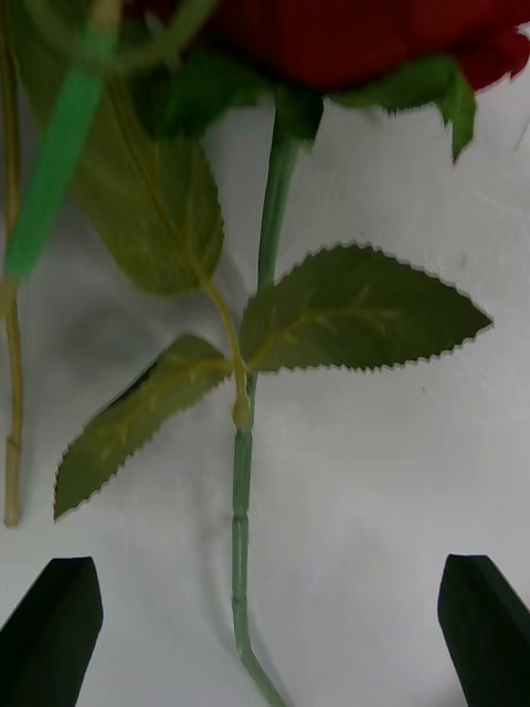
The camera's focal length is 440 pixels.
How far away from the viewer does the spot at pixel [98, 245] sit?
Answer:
120 millimetres.
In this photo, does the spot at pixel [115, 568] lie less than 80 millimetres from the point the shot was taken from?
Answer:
No.
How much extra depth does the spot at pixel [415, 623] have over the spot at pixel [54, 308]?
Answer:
53 millimetres.
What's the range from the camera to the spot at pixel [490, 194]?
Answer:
128 millimetres.
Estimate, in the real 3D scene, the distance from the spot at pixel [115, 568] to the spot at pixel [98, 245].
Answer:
110 millimetres.
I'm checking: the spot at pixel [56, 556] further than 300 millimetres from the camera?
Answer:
No.
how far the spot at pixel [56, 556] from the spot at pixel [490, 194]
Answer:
181 millimetres.
